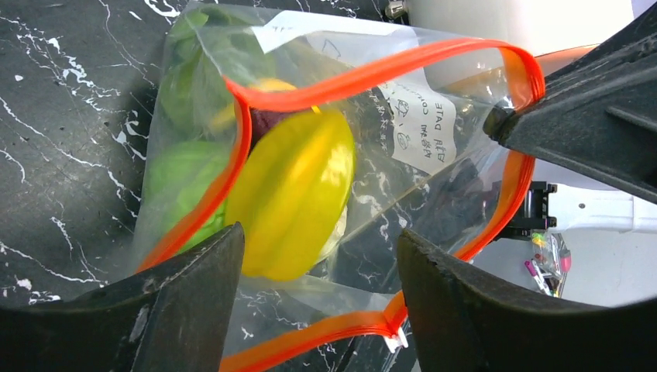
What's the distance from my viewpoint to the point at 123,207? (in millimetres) Somewhere near 274 millimetres.
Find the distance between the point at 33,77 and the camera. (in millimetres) It's roughly 243 millimetres from the lens.
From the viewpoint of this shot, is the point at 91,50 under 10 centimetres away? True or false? false
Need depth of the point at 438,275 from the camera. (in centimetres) About 9.2 centimetres.
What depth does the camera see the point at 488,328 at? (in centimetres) That's 6.3 centimetres.
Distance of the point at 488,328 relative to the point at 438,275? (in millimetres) It's about 29 millimetres.
